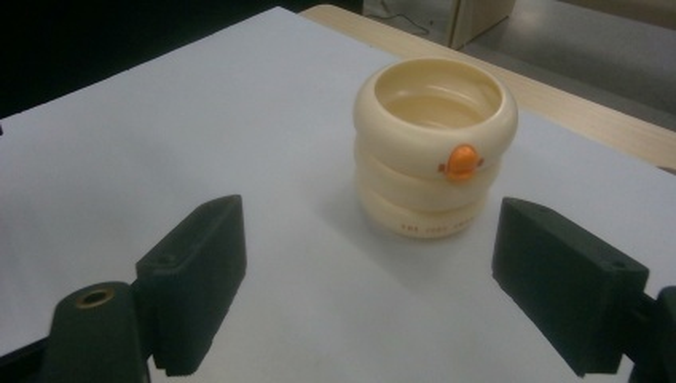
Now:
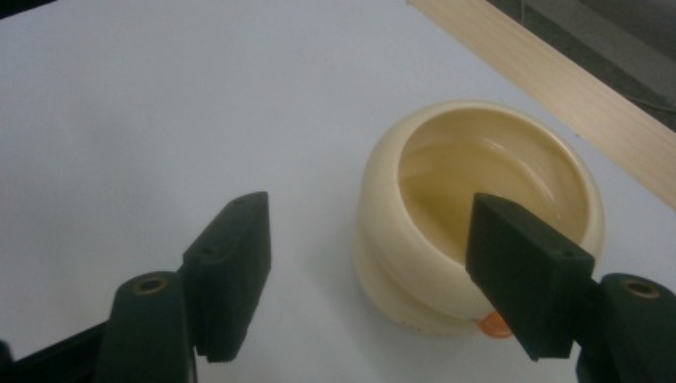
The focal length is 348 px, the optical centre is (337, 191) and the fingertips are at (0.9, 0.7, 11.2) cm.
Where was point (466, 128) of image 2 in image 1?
[413, 81]
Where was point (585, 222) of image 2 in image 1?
[501, 105]
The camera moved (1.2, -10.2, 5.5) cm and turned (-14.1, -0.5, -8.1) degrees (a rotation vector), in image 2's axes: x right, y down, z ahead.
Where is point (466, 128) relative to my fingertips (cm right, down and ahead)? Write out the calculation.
Same point in image 1: (413, 81)
Lens distortion: small
Without the rotation = (413, 81) rotated by (14.1, 0.5, 8.1) degrees = (448, -9)
Shift in y = -9 − 128 = -137 px
Pixels from centre = -9 − 191 = -200 px
Depth = (focal length × move down − pixels from centre × move ahead) / shift = (348 × (-10.2) − (-200) × 5.5) / (-137) = (-3549.6 − (-1100)) / (-137) = -2449.6 / (-137) = 17.9 cm
Right of the camera = (x − centre x) × depth / focal length = (466 − 337) × 17.9 / 348 = 6.6 cm
Down from the camera = (y − centre y) × depth / focal length = (128 − 191) × 17.9 / 348 = -3.2 cm
Offset = (right, down, depth) − fingertips = (6.6, -3.2, 17.9) − (0.9, 0.7, 11.2) = (5.7, -3.9, 6.7) cm
Would the fingertips close on that exact spot? no
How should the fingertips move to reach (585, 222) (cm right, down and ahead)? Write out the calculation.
Same point in image 1: (501, 105)
Lens distortion: small
Without the rotation = (501, 105) rotated by (14.1, 0.5, 8.1) degrees = (538, 34)
Shift in y = 34 − 222 = -188 px
Pixels from centre = 34 − 191 = -157 px
Depth = (focal length × move down − pixels from centre × move ahead) / shift = (348 × (-10.2) − (-157) × 5.5) / (-188) = (-3549.6 − (-863.5)) / (-188) = -2686.1 / (-188) = 14.3 cm
Right of the camera = (x − centre x) × depth / focal length = (585 − 337) × 14.3 / 348 = 10.2 cm
Down from the camera = (y − centre y) × depth / focal length = (222 − 191) × 14.3 / 348 = 1.3 cm
Offset = (right, down, depth) − fingertips = (10.2, 1.3, 14.3) − (0.9, 0.7, 11.2) = (9.3, 0.6, 3.1) cm
Would the fingertips close on that exact spot? no
